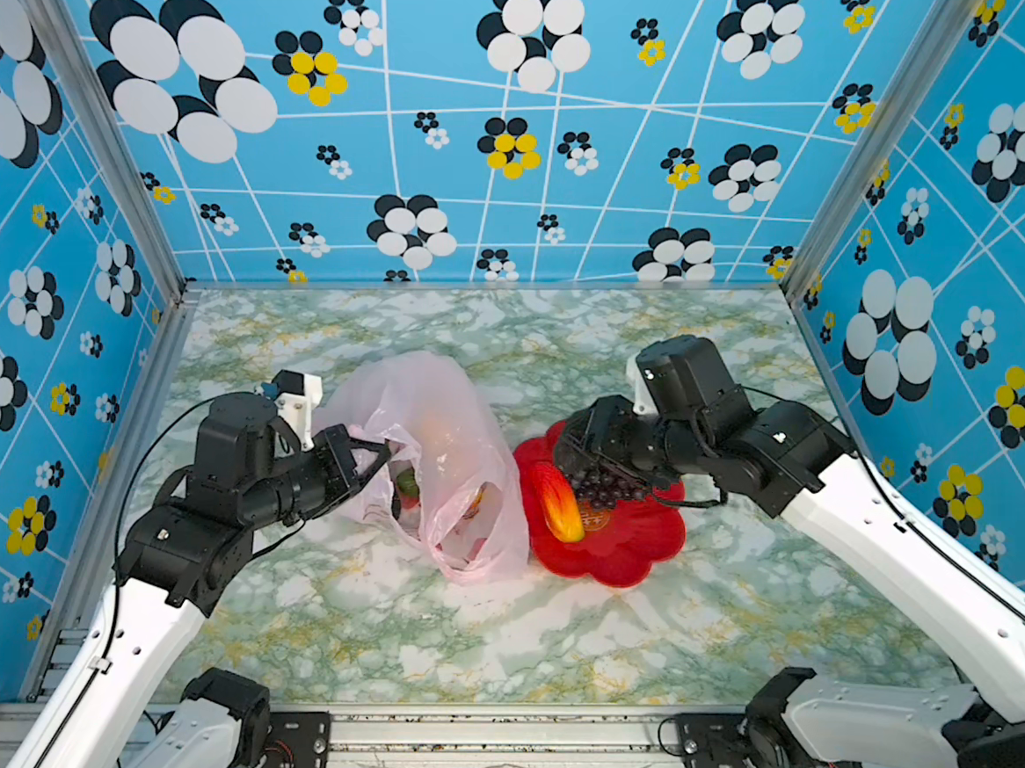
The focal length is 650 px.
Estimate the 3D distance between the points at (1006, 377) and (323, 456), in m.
0.835
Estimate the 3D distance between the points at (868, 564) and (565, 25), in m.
0.760
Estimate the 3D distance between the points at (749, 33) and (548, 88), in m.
0.283
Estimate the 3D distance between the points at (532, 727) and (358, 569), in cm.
29.3
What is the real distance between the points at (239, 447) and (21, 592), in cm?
55.0
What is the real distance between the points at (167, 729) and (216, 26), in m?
0.853
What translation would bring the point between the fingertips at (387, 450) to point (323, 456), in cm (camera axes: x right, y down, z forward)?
-5.5, -0.8, -8.7
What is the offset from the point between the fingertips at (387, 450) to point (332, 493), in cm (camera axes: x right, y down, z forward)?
-4.5, 2.7, -9.1
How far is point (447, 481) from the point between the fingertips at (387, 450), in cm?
13.7
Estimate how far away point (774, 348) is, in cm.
113.4
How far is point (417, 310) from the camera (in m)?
1.194
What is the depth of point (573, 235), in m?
1.191
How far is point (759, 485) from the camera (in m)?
0.498
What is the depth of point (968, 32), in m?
0.854
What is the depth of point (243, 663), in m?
0.815
